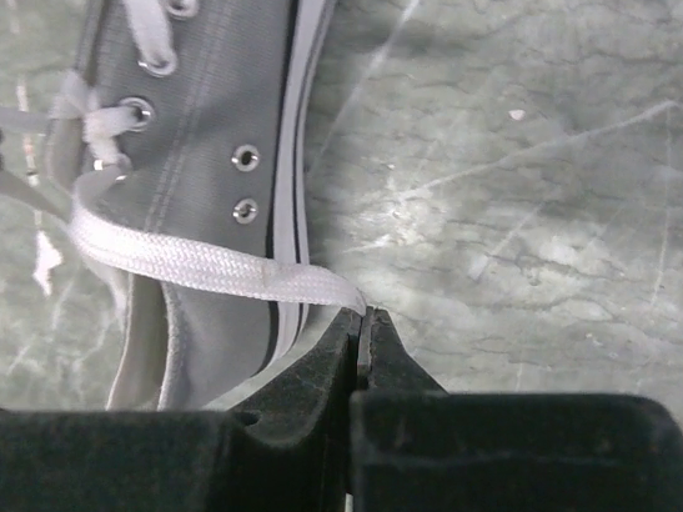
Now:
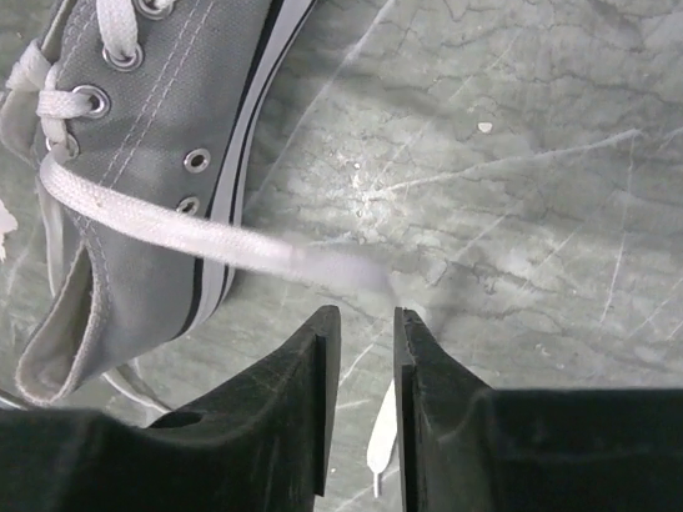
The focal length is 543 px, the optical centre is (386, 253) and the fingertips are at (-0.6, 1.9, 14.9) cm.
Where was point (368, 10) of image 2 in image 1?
[394, 12]
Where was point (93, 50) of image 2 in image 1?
[131, 61]
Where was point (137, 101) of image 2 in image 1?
[179, 105]
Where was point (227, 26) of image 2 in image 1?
[252, 13]
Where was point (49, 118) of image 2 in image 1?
[99, 138]
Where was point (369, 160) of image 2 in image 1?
[403, 160]
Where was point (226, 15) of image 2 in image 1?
[248, 2]
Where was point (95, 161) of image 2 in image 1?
[149, 176]
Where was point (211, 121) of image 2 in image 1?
[254, 114]
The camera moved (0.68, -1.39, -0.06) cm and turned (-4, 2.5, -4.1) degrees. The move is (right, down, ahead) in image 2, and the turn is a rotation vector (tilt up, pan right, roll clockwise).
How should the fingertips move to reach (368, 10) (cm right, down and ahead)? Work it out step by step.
Same point in image 1: (394, 12)
Lens distortion: small
Corrected for the turn = (394, 12) rotated by (4, -2.5, 4.1) degrees = (389, -34)
Parallax in y = -34 − 10 = -44 px
Pixels from centre = -34 − 253 = -287 px
Depth = (focal length × move down − pixels from centre × move ahead) / parallax = (543 × (-1.39) − (-287) × (-0.06)) / (-44) = (-754.77 − 17.22) / (-44) = -771.99 / (-44) = 17.5 cm
Right of the camera = (x − centre x) × depth / focal length = (368 − 386) × 17.5 / 543 = -0.6 cm
Down from the camera = (y − centre y) × depth / focal length = (10 − 253) × 17.5 / 543 = -7.8 cm
From the fingertips = (right, down, depth) − fingertips = (-0.6, -7.8, 17.5) − (-0.6, 1.9, 14.9) = (0.0, -9.7, 2.6) cm
If I closed now, would that point be between the fingertips? no
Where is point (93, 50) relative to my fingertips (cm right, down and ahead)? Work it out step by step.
Same point in image 1: (131, 61)
Lens distortion: small
Corrected for the turn = (131, 61) rotated by (4, -2.5, 4.1) degrees = (110, -7)
Parallax in y = -7 − 50 = -57 px
Pixels from centre = -7 − 253 = -260 px
Depth = (focal length × move down − pixels from centre × move ahead) / parallax = (543 × (-1.39) − (-260) × (-0.06)) / (-57) = (-754.77 − 15.6) / (-57) = -770.37 / (-57) = 13.5 cm
Right of the camera = (x − centre x) × depth / focal length = (93 − 386) × 13.5 / 543 = -7.3 cm
Down from the camera = (y − centre y) × depth / focal length = (50 − 253) × 13.5 / 543 = -5.0 cm
From the fingertips = (right, down, depth) − fingertips = (-7.3, -5.0, 13.5) − (-0.6, 1.9, 14.9) = (-6.7, -6.9, -1.4) cm
If I closed now, would that point be between the fingertips? no
